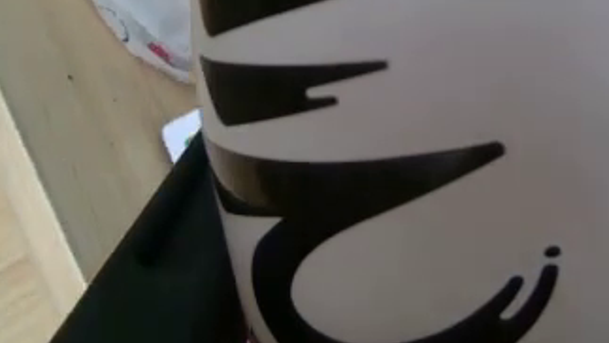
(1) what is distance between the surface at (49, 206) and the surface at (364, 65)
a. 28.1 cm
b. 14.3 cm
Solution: a. 28.1 cm
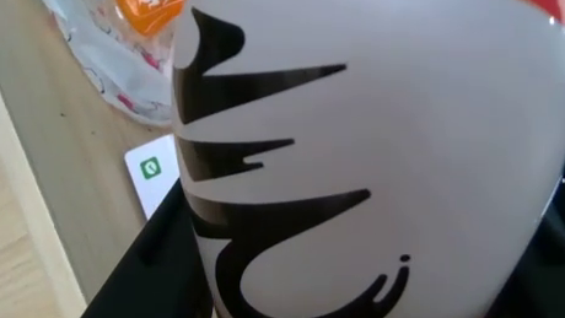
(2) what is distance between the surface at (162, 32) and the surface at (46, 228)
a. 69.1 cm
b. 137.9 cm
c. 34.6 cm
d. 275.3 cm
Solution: c. 34.6 cm
